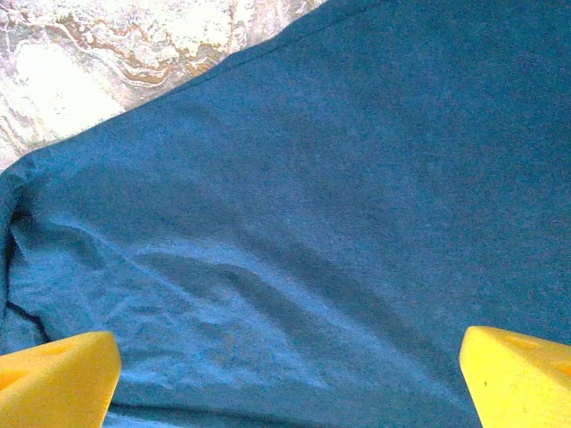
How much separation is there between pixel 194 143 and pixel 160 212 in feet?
0.163

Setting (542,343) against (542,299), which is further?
(542,299)

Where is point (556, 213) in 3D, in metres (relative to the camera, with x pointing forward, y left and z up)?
(0.123, -0.096, 0.000)

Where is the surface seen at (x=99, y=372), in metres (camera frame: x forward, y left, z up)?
(0.085, 0.046, -0.039)

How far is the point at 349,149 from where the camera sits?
0.148m

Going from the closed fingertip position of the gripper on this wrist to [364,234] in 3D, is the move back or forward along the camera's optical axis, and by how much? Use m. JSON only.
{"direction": "forward", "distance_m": 0.063}

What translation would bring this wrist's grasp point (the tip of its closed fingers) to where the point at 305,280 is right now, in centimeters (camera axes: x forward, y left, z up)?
(8.4, -0.9, 0.2)

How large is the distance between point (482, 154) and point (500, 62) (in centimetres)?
3.1

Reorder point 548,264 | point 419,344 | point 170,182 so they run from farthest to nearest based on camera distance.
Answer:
point 170,182 > point 419,344 > point 548,264

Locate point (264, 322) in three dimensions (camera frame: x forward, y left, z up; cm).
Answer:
(19.8, 1.3, -6.1)

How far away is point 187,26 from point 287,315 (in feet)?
0.506

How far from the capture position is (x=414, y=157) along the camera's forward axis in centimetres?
13.8

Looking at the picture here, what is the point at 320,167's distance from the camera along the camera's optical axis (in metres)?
0.156

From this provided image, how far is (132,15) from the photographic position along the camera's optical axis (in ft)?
0.579

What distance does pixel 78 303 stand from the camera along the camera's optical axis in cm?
26.7

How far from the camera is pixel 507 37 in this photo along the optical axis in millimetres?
114

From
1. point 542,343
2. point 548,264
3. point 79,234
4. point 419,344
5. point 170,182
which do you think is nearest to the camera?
point 542,343

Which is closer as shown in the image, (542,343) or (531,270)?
(542,343)

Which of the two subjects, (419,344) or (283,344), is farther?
(283,344)

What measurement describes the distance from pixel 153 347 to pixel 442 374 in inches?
7.36

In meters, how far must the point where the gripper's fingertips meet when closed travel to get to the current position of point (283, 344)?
0.110

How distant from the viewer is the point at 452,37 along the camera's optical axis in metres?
0.120

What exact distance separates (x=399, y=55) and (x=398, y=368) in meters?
0.142

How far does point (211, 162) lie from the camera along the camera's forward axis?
0.179m

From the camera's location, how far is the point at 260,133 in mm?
163

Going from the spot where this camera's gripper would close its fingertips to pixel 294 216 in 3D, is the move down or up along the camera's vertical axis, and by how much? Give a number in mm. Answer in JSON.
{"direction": "up", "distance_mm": 35}

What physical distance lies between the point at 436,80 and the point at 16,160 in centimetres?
28.8
